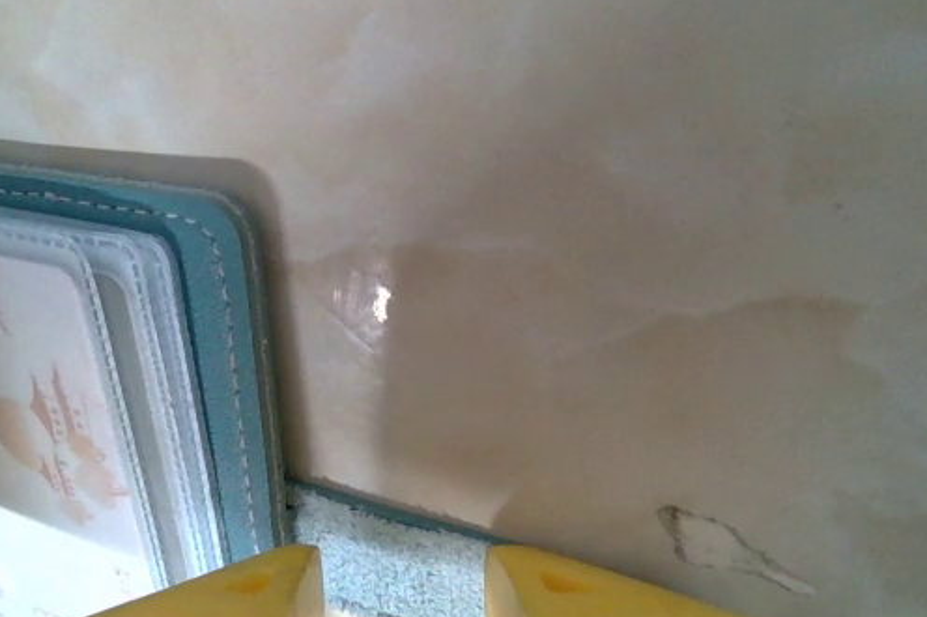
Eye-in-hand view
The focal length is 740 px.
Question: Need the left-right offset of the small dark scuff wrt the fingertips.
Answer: right by 3.2 cm

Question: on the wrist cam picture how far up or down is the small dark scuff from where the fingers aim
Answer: up by 1.5 cm

